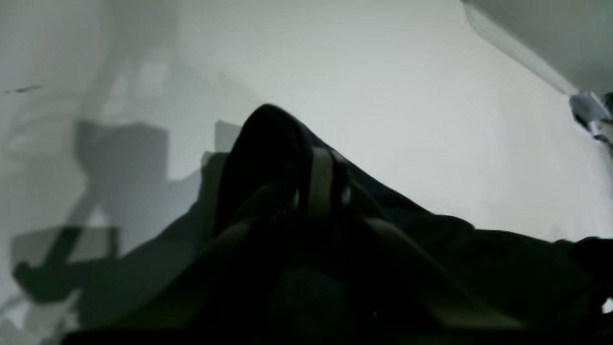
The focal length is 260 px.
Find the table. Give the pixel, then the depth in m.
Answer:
[406, 96], 0.301 m

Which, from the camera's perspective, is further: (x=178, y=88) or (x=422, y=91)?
(x=422, y=91)

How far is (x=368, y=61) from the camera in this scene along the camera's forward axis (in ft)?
0.950

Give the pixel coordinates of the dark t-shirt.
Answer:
(479, 258)

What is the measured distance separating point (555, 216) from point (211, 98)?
1.566 ft

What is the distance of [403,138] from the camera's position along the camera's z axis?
28.1 cm

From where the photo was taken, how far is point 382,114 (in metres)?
0.278

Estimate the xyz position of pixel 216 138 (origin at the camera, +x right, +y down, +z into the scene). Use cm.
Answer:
(-7.2, -2.8, 19.8)

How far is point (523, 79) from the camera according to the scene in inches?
17.33

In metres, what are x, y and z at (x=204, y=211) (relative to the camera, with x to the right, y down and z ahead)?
(-0.074, 0.025, 0.181)

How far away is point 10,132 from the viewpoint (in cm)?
14.6

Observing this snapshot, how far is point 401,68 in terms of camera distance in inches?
12.20

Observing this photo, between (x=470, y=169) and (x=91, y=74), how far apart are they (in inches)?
14.69

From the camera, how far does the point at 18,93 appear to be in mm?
151

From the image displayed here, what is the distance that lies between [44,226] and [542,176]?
0.548 m

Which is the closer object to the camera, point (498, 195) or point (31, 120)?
point (31, 120)

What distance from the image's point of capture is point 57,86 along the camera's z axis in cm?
16.1

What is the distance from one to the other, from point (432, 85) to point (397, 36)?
0.246 feet

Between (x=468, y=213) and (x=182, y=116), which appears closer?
(x=182, y=116)
